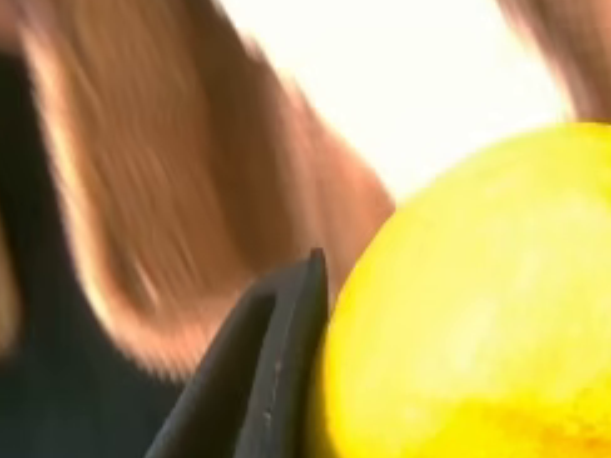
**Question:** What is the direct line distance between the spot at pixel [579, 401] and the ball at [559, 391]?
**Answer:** 0.2 cm

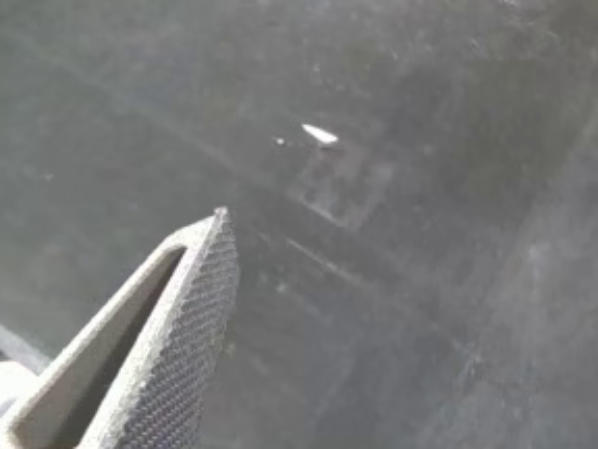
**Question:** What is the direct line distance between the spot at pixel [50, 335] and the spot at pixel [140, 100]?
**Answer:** 15.4 cm

